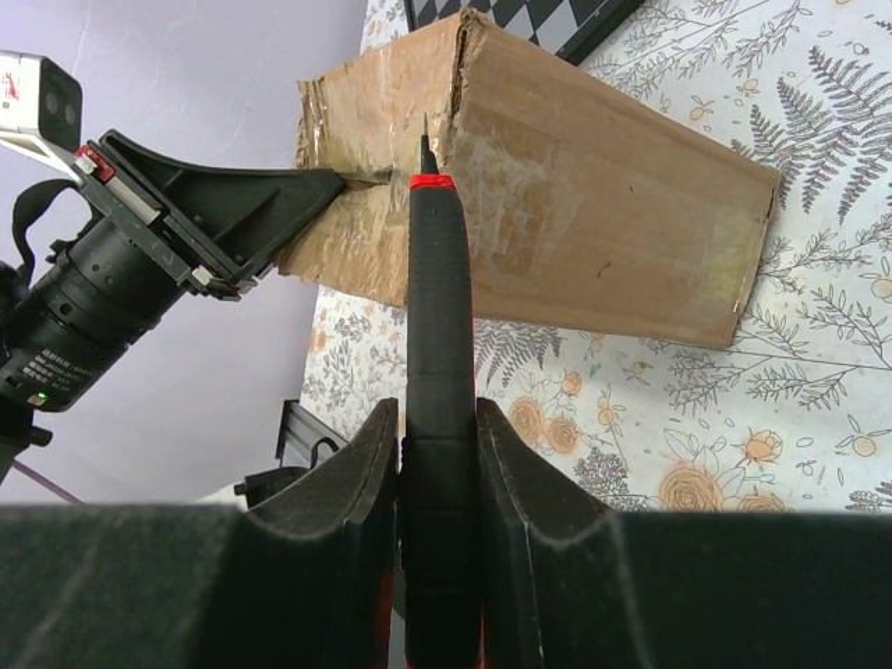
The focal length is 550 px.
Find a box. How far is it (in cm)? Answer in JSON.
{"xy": [618, 223], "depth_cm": 24.0}
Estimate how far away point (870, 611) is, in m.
0.030
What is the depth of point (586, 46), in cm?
41.6
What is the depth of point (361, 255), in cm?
23.5
